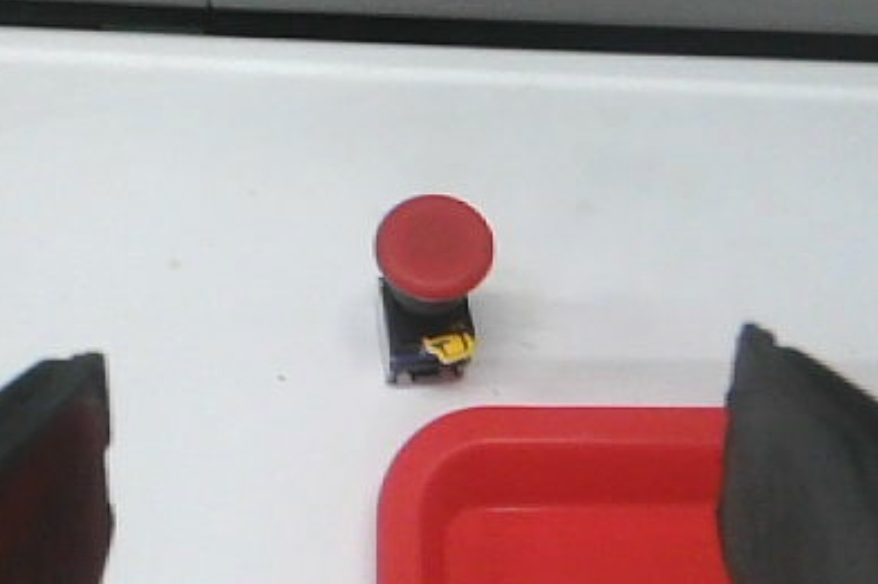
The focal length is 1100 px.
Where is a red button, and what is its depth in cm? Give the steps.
Pixel: (431, 240)
Edges: (377, 248), (491, 248)
Span in the image = 491 − 377 = 114 px
Real span ≈ 3.7 cm
Depth = focal length × real span / span in the image = 1100 × 3.7 / 114 = 35.7 cm
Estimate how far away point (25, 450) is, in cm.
9.3
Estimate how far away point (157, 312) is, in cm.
41.0
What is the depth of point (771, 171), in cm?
47.1
